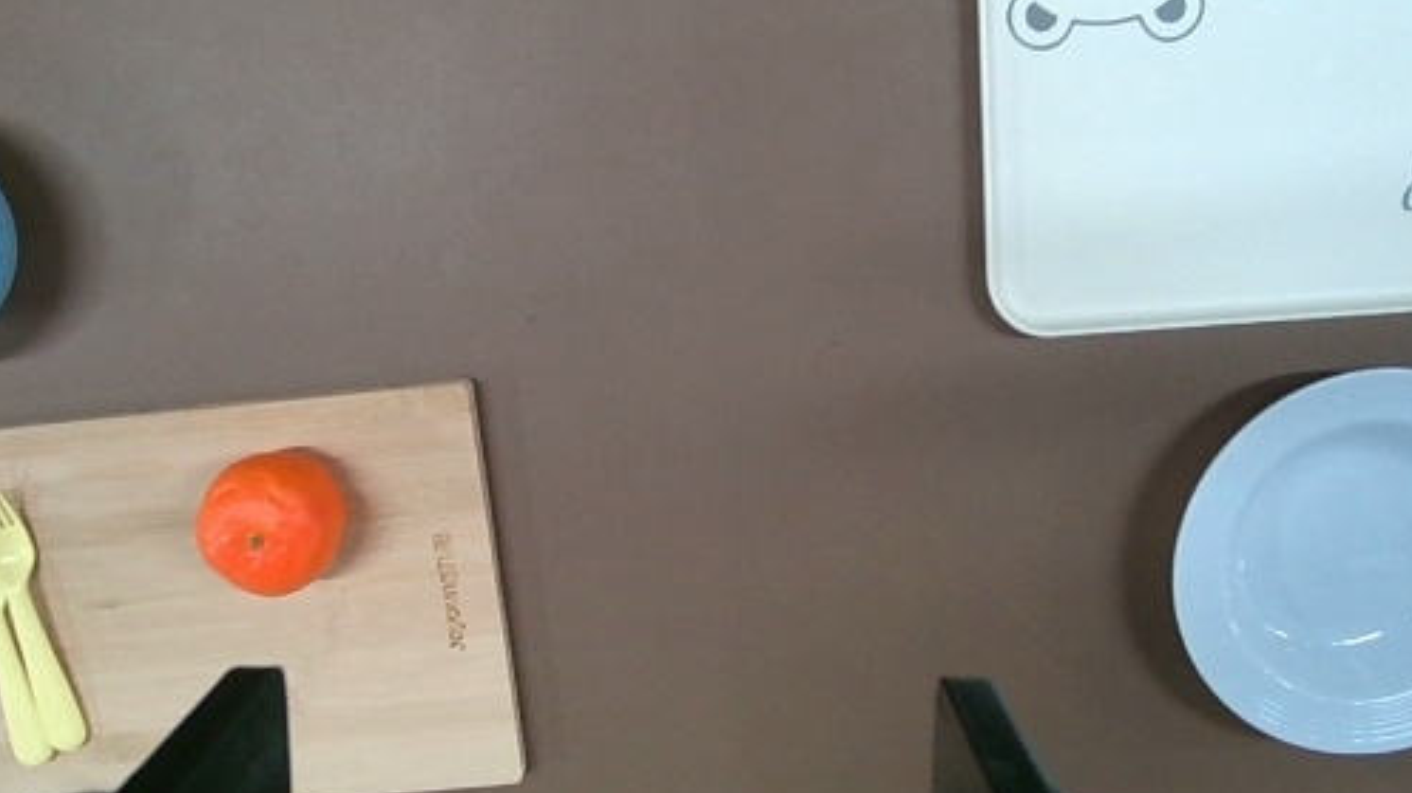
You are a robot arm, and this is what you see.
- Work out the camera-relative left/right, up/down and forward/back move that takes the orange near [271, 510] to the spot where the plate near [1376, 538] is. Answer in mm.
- 601mm right / 27mm down / 60mm forward
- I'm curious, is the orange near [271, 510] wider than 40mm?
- Yes
